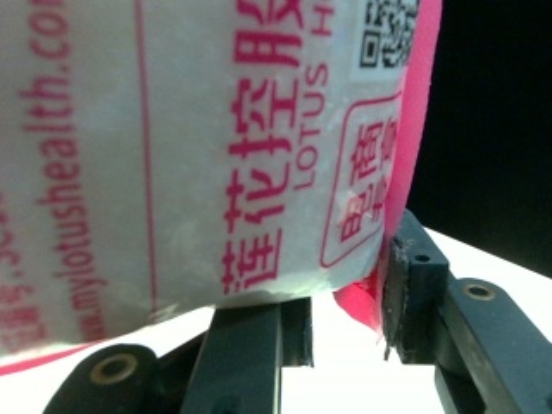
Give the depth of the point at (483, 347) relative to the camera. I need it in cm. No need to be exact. 5 cm
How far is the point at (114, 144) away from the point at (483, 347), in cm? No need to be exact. 6 cm
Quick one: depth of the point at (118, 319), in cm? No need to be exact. 6 cm
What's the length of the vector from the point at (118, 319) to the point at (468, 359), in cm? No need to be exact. 6 cm
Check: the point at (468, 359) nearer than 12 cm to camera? Yes
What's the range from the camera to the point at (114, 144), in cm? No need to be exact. 5 cm
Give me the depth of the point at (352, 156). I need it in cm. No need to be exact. 6 cm
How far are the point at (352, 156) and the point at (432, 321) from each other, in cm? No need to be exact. 4 cm
